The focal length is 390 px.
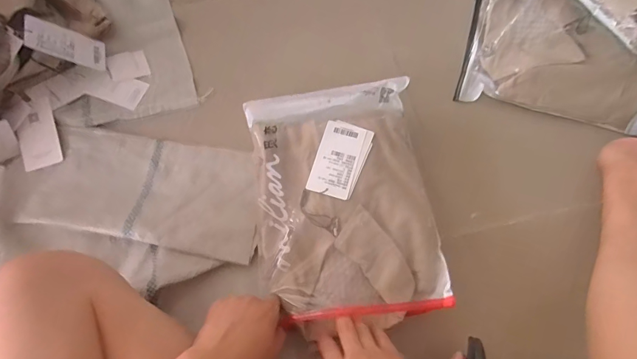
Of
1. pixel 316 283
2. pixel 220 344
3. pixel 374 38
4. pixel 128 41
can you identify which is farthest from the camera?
pixel 374 38

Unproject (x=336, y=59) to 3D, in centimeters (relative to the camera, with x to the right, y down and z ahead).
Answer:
(4.7, -31.5, 102.3)

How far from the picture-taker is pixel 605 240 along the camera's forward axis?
52.4 centimetres

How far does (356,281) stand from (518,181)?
1.080 feet

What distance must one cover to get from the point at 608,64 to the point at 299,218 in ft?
1.904

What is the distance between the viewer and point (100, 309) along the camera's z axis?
42.4cm

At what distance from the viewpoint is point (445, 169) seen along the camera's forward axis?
2.194ft

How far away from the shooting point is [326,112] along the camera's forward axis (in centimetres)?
63.1

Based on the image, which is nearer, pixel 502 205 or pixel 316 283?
pixel 316 283

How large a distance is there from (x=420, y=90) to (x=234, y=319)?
51.0 centimetres

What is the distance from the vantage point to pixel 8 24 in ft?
2.088

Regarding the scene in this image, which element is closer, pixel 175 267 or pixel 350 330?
pixel 350 330

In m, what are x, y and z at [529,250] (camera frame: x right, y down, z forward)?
(0.329, 0.110, 0.606)

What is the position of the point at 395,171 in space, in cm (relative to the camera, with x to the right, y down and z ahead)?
(11.6, -1.2, 59.0)

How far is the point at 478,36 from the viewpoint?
728 millimetres

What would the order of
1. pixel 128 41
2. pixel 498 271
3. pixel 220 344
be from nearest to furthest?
pixel 220 344
pixel 498 271
pixel 128 41

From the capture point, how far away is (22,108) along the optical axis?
26.32 inches

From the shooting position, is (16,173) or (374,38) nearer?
(16,173)

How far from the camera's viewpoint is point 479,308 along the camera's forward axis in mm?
604

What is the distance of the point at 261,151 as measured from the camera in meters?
0.603

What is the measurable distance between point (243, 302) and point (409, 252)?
24.3cm

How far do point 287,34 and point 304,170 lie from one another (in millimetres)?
493

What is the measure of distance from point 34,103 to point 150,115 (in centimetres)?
19.2
